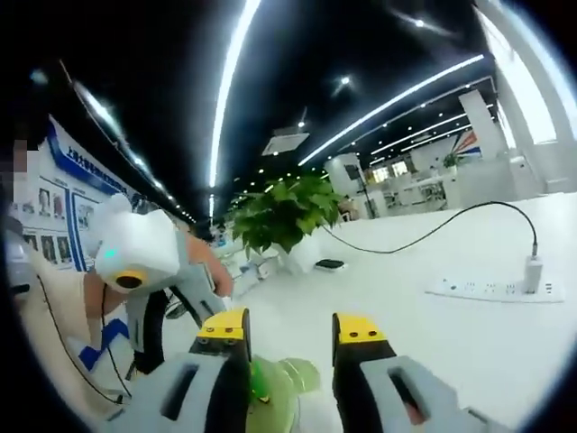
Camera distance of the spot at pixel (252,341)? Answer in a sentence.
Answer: That's 312 mm.
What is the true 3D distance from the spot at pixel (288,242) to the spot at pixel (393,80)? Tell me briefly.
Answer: 3803 mm
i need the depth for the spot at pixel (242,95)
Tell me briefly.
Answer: 2346 mm.
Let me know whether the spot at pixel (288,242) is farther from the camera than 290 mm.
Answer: Yes
